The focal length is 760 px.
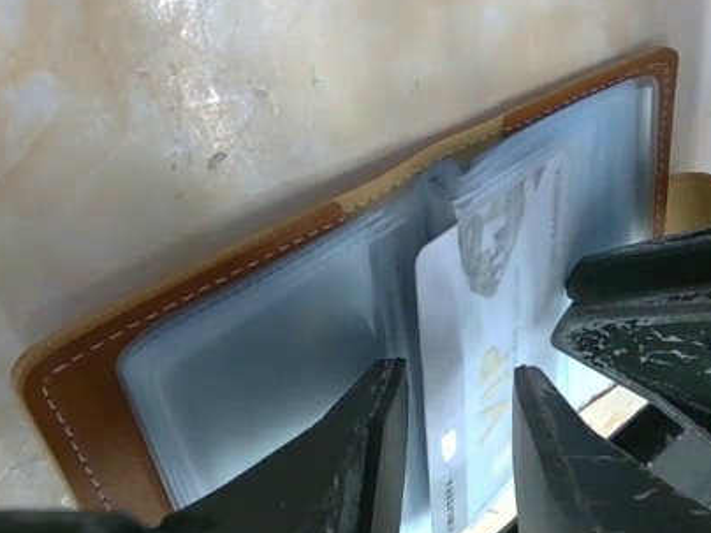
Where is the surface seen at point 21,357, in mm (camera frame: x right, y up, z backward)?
(-49, -14, -121)

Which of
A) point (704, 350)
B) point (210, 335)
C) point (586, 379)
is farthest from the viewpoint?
point (586, 379)

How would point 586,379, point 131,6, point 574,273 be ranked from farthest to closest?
point 586,379 > point 574,273 > point 131,6

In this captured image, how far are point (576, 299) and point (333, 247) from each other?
72 mm

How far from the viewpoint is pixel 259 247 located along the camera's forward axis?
136mm

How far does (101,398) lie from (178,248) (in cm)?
2.7

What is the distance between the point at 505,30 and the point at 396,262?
0.168ft

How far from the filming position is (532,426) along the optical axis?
0.106 meters

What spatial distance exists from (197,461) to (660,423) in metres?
0.201

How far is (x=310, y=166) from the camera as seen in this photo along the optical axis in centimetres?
13.7

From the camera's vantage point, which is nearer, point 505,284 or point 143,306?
point 143,306

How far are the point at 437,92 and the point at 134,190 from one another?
2.35 inches

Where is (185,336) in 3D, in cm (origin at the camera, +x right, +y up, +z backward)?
(-2.8, -1.2, -13.2)

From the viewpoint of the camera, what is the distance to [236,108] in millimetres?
125

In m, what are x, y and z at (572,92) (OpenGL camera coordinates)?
(0.049, 0.039, -0.167)

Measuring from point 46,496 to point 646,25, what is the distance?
160 mm

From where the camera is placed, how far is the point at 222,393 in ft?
0.461

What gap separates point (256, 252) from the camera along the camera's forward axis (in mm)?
136

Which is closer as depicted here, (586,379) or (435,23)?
(435,23)

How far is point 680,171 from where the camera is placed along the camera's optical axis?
21.0cm

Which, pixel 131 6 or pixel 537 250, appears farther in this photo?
pixel 537 250

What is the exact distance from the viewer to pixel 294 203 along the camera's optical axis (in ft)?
0.453

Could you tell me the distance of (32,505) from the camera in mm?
132
